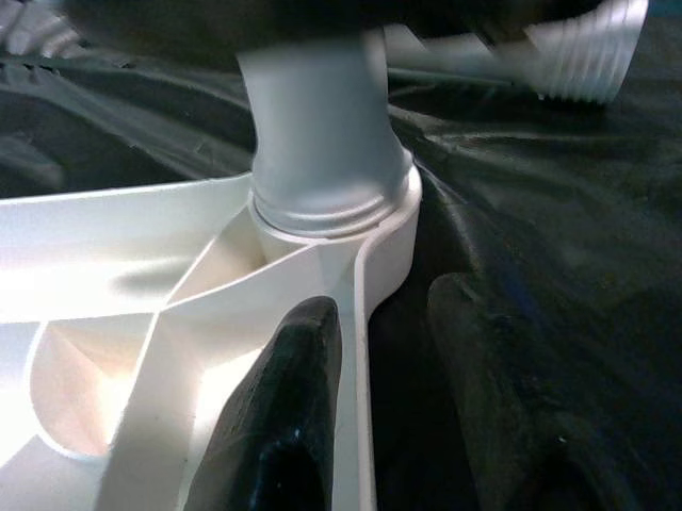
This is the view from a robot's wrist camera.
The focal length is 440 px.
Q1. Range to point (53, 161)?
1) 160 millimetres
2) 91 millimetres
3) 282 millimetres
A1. 3

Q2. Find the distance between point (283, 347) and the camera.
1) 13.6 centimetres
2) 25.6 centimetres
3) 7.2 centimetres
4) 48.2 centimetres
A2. 3

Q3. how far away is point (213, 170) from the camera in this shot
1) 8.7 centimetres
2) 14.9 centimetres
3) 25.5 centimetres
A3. 3

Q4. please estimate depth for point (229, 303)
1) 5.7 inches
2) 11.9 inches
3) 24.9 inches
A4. 1

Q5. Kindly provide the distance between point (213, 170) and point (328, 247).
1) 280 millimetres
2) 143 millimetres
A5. 2

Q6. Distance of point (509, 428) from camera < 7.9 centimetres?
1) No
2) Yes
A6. 2

